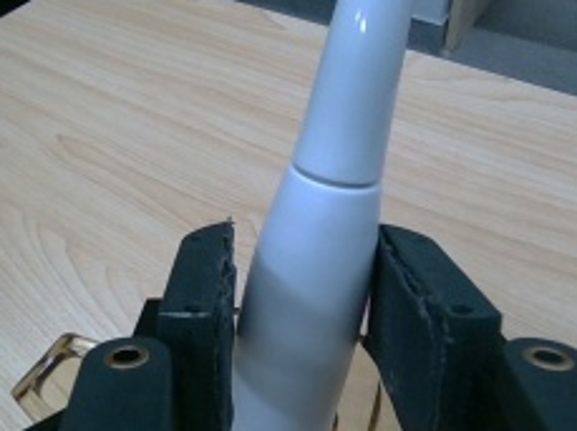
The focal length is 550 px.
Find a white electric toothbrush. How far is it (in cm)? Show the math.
Pixel: (326, 245)
Edge pixels: (263, 224), (374, 247)
Size in the image = √((374 − 263)² + (247 − 224)²) = 113 px
True size ≈ 1.9 cm
Depth = focal length × true size / size in the image = 550 × 1.9 / 113 = 9.2 cm
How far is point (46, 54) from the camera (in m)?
0.396
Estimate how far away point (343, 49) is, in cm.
8.1
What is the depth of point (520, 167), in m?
0.285
